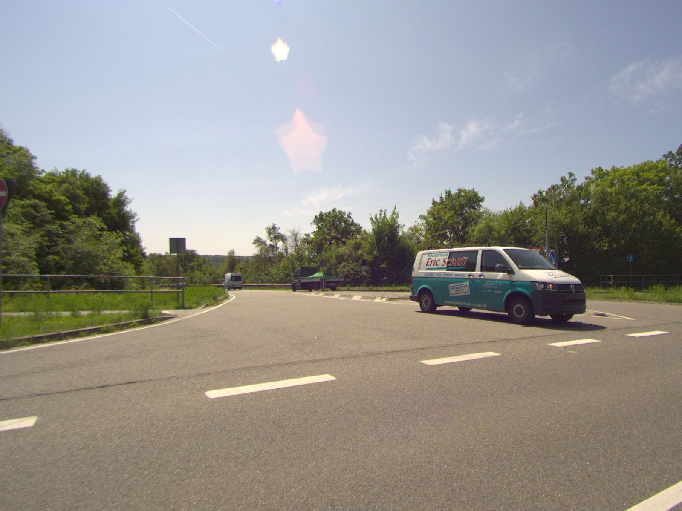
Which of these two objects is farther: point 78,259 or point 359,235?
point 359,235

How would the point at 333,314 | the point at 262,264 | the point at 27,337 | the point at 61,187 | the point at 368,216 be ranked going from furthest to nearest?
the point at 262,264 → the point at 368,216 → the point at 61,187 → the point at 333,314 → the point at 27,337

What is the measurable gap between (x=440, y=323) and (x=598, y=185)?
33.1 m

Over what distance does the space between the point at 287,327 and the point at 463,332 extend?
3650 millimetres

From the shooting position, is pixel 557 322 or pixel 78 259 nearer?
pixel 557 322

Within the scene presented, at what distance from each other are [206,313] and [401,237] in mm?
28660

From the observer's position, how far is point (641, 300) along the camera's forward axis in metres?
16.7

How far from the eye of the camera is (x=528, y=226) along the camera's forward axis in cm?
3489

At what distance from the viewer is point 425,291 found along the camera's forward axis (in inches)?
507

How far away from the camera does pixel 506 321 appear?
9.89 metres

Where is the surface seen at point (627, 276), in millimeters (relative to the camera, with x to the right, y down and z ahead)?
(23622, 1663, 33594)

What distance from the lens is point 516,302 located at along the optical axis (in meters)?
9.99

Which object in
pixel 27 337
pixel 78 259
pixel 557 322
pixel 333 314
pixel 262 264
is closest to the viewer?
pixel 27 337

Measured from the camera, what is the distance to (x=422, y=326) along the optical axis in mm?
8930

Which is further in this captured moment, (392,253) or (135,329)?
(392,253)

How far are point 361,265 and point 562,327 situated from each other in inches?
1219

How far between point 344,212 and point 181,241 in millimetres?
41638

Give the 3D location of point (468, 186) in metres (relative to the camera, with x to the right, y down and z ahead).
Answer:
(13.81, -7.19, 44.79)

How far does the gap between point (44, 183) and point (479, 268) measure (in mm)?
32908

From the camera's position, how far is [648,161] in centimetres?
3742

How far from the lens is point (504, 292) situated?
10.4 metres

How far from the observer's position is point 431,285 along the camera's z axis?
12640 millimetres

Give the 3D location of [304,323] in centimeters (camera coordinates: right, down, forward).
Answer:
(-81, 149, 951)
